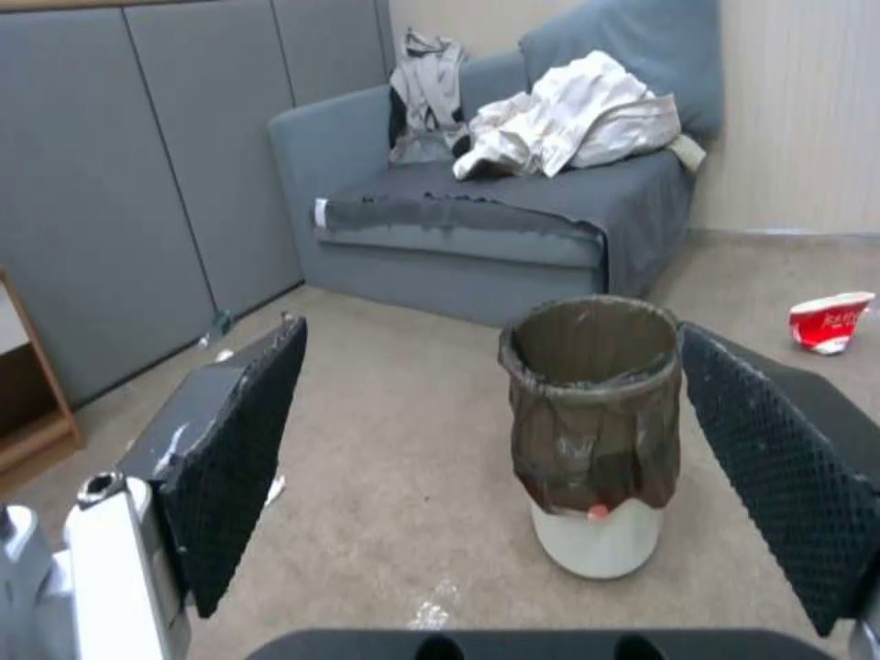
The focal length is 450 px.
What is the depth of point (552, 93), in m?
1.30
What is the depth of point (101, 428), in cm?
140.3
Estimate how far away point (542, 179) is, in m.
1.28
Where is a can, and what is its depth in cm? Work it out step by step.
Location: (594, 430)
Edges: (511, 436), (678, 436)
Size in pixels = 678 - 511 = 167 px
Physical size ≈ 22.0 cm
Depth = focal length × physical size / size in pixels = 450 × 22.0 / 167 = 59.3 cm
